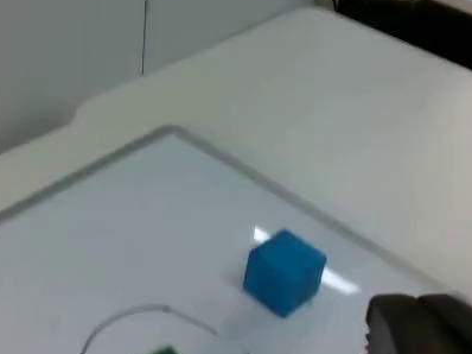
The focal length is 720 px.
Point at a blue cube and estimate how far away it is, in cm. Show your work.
Pixel: (284, 270)
Edge pixels: (253, 249), (313, 294)
Apparent size = sqrt((313 - 253)^2 + (294 - 249)^2) = 75 px
Actual size ≈ 6.8 cm
Distance = focal length * actual size / apparent size = 720 * 6.8 / 75 = 65.3 cm
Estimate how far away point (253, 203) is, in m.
0.761
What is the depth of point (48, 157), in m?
0.820
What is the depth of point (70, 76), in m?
0.902
